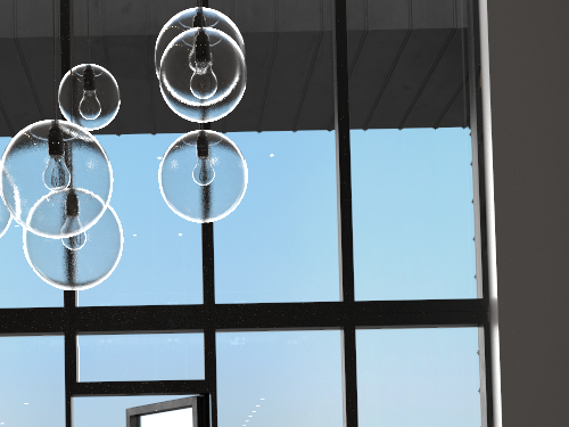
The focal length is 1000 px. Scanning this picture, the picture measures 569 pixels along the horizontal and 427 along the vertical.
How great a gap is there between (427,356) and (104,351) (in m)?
2.01

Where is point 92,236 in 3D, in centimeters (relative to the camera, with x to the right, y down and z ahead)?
(-44, 5, 231)

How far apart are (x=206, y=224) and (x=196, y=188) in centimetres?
365

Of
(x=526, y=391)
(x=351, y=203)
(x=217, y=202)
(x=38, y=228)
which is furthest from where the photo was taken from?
(x=351, y=203)

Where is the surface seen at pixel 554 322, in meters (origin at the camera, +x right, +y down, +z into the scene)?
(1.60, 0.66, 6.15)

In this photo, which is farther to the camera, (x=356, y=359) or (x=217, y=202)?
(x=356, y=359)

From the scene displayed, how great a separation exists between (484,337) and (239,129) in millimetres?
2003

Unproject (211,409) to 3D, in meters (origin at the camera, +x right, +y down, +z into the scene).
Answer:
(-0.44, 1.17, 6.02)

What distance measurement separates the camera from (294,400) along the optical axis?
6135mm

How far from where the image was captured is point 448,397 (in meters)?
6.23

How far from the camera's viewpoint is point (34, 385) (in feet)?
19.7

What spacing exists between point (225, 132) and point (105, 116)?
3831 millimetres

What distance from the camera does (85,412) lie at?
75.5 ft

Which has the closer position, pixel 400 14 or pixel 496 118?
pixel 496 118

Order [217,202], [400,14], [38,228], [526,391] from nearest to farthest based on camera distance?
[38,228] → [217,202] → [526,391] → [400,14]

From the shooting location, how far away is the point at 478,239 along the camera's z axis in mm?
6474

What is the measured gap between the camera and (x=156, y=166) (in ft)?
21.3

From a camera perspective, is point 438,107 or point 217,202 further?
point 438,107

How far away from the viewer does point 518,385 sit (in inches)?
237

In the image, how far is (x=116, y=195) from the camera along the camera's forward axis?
640cm

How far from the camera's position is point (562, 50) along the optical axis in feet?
21.8

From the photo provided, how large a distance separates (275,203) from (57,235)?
14.4 ft

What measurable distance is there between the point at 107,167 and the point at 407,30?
5.00 metres
